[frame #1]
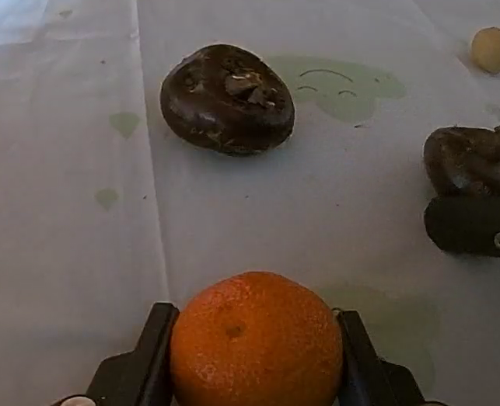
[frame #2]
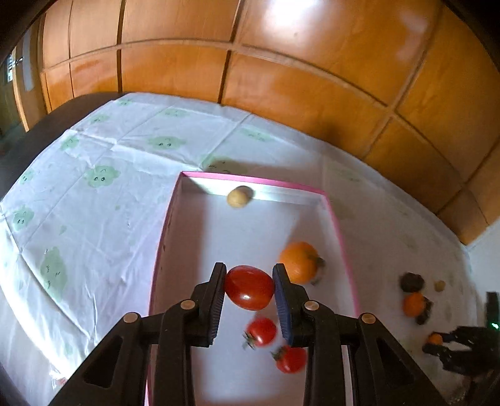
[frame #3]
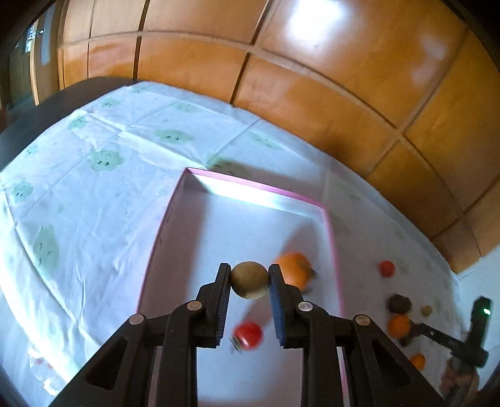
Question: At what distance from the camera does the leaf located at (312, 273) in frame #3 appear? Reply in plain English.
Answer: Roughly 170 millimeters from the viewpoint.

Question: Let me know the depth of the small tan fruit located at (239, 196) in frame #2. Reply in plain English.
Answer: Depth: 212 millimeters.

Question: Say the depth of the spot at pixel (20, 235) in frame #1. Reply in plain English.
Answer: The spot at pixel (20, 235) in frame #1 sits about 132 millimeters away.

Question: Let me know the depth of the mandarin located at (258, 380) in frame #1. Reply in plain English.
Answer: About 89 millimeters from the camera.

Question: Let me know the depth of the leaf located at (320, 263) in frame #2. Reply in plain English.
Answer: It's 167 millimeters away.

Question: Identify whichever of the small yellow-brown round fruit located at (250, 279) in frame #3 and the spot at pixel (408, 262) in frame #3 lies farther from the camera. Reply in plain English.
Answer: The spot at pixel (408, 262) in frame #3 lies farther out.

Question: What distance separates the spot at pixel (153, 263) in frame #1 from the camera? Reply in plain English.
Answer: Depth: 135 millimeters.

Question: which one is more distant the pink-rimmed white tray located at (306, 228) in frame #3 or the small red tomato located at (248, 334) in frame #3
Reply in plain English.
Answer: Probably the pink-rimmed white tray.

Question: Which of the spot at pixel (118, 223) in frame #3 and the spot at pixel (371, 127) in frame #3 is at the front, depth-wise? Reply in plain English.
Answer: The spot at pixel (118, 223) in frame #3 is closer to the camera.

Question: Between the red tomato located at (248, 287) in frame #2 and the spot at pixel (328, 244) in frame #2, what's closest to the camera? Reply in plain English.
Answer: That would be the red tomato located at (248, 287) in frame #2.

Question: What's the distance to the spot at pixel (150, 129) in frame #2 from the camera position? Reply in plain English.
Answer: Its depth is about 290 millimeters.

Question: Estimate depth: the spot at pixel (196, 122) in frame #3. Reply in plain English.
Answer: Around 314 millimeters.

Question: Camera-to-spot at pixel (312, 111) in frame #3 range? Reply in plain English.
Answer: Estimated at 364 millimeters.

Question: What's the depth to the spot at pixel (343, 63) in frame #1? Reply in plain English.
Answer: Approximately 215 millimeters.

